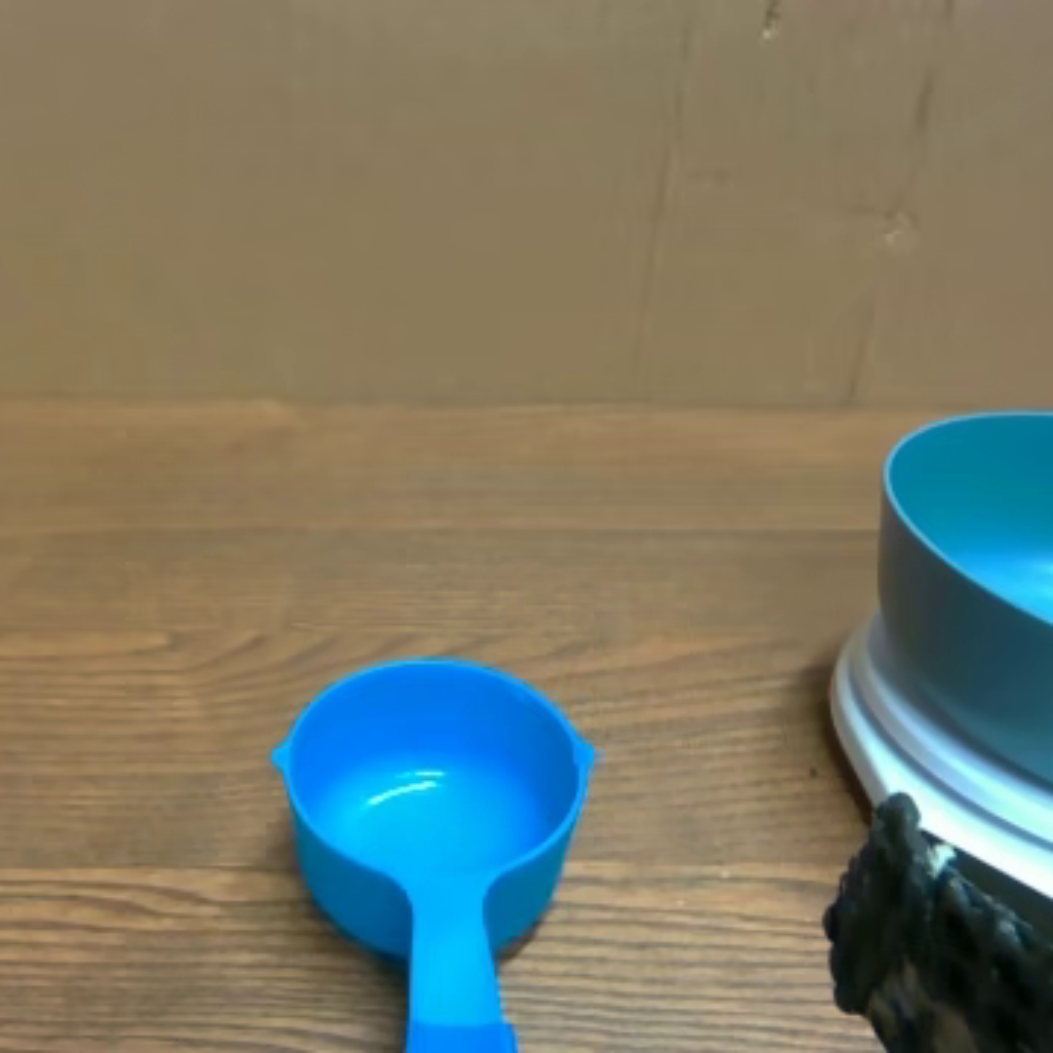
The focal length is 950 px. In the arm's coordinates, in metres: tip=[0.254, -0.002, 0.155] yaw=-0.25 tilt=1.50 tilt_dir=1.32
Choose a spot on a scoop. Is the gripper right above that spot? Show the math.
Scoop: pixel (431, 826)
Going straight down, the gripper lands: below the picture
Error right in the picture ≈ 0.012 m
Error up in the picture ≈ 0.152 m
Picture right, in the arm's axes = (cos(yaw), sin(yaw)) = (cos(-0.25), sin(-0.25)) = (0.969, -0.247)
Picture up, in the arm's axes = (-sin(yaw), cos(yaw)) = (0.247, 0.969)
Move = error right * picture right + error up * picture up = 0.012 * (0.969, -0.247) + 0.152 * (0.247, 0.969) = (0.049, 0.144) m
New position = tip + move = (0.254, -0.002) + (0.049, 0.144) = (0.303, 0.142) m
Length of the move = sqrt(0.049^2 + 0.144^2) = 0.152 m
Lined up (within 0.02 m)? 0.152 >= 0.02, so no
